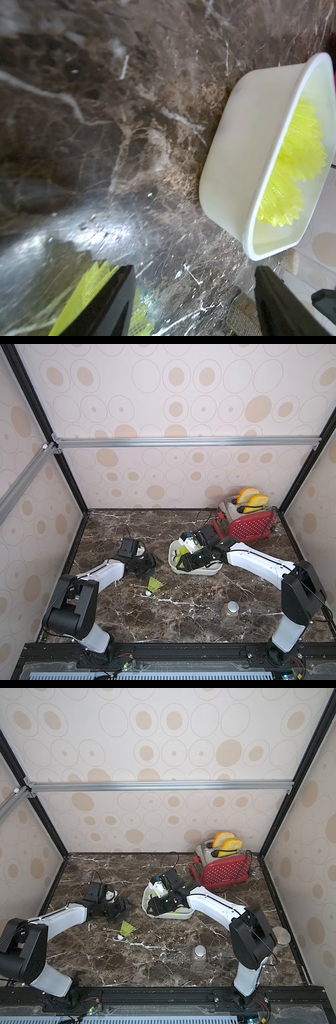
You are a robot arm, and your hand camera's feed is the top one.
Euclidean distance to the box seen at 236,146 from fingertips: 3 inches.
